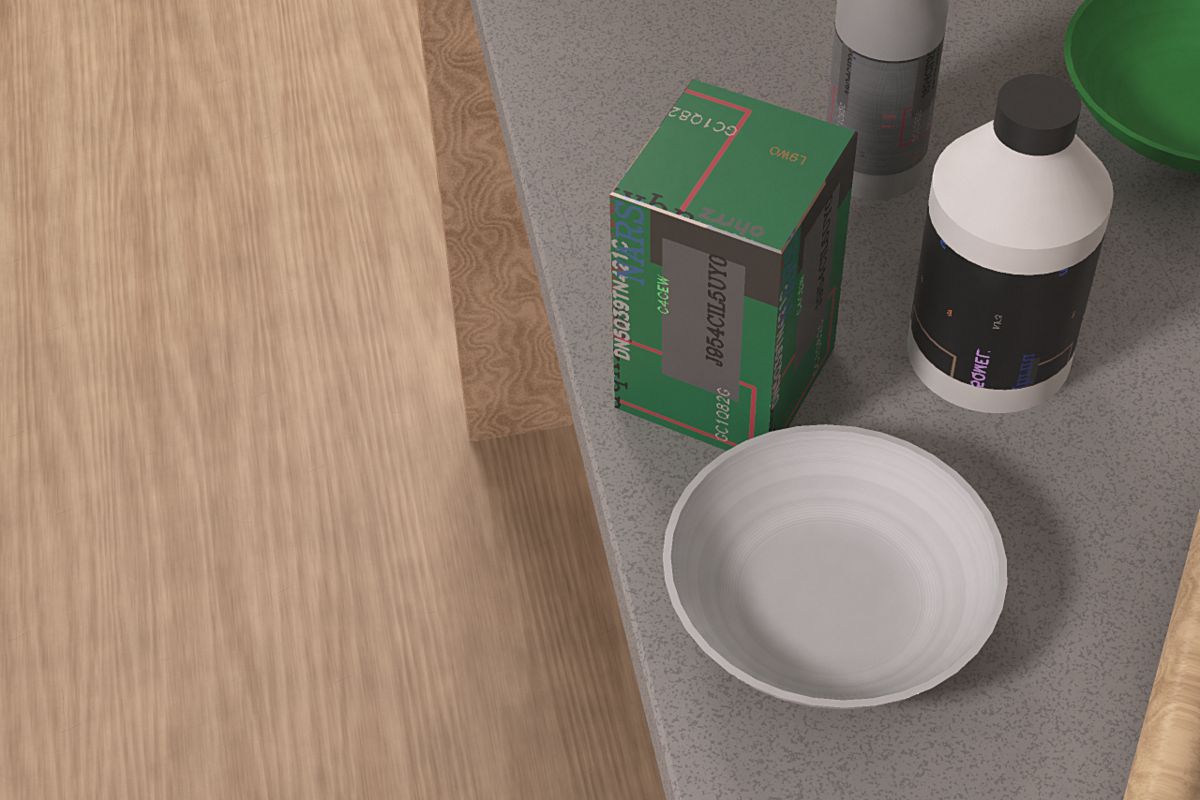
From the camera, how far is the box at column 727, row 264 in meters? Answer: 0.70
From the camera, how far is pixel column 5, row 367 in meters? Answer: 1.77
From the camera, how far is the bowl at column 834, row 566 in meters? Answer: 0.75
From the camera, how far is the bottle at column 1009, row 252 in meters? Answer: 0.73
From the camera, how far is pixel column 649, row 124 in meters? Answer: 0.91
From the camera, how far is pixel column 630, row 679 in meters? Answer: 1.55
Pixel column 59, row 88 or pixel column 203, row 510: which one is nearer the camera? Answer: pixel column 203, row 510
